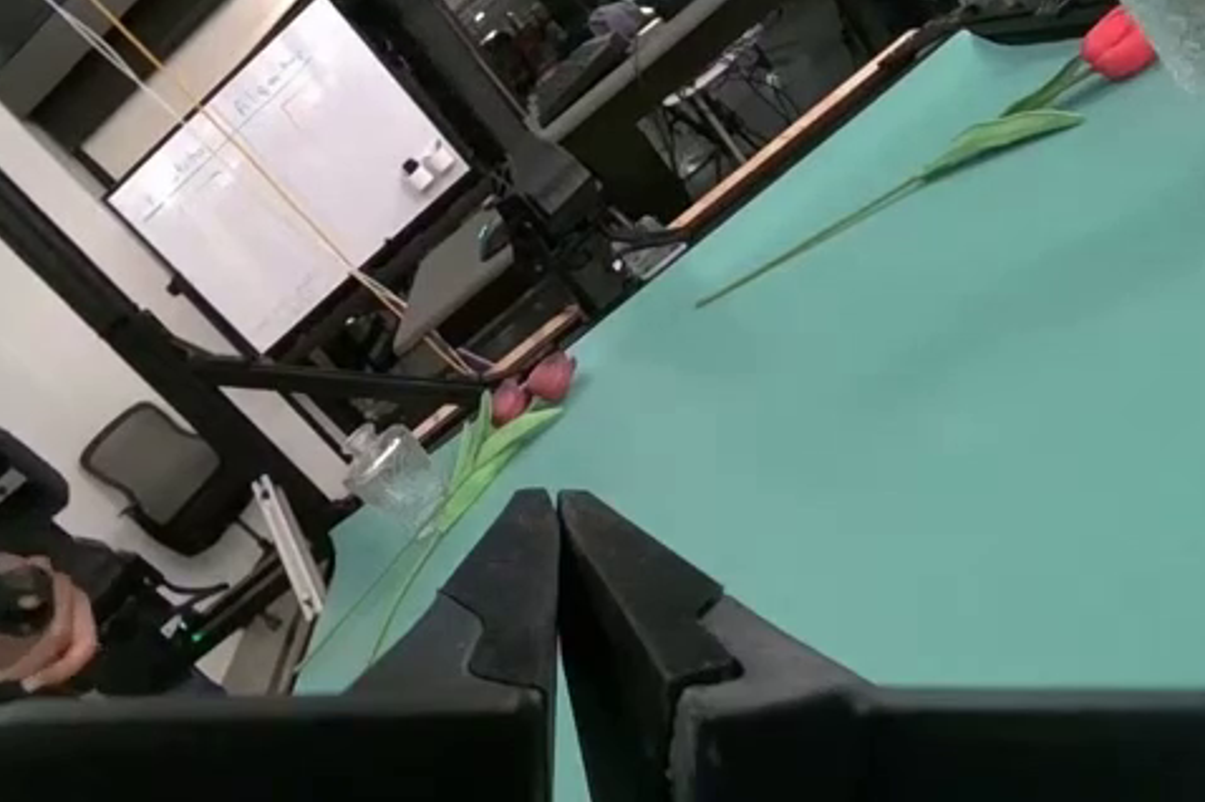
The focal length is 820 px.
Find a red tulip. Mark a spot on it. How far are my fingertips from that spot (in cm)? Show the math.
Where the fingertips would meet: pixel (569, 523), depth ≈ 10.9 cm
Red tulip: pixel (1120, 54), depth ≈ 46.4 cm
Forward = object depth - fingertip depth = 46.4 - 10.9 = 35.5 cm
Right of the fingertips ≈ 35.1 cm
Down from the fingertips ≈ -20.8 cm
Total distance = sqrt(forward^2 + right^2 + down^2) = sqrt(35.5^2 + 35.1^2 + (-20.8)^2) = 54.1 cm
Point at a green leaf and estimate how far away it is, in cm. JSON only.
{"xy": [1004, 132], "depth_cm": 50.5}
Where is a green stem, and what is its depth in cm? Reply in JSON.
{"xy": [908, 185], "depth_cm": 55.4}
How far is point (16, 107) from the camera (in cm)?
347.7
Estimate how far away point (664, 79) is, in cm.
103.7
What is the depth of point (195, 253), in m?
3.531
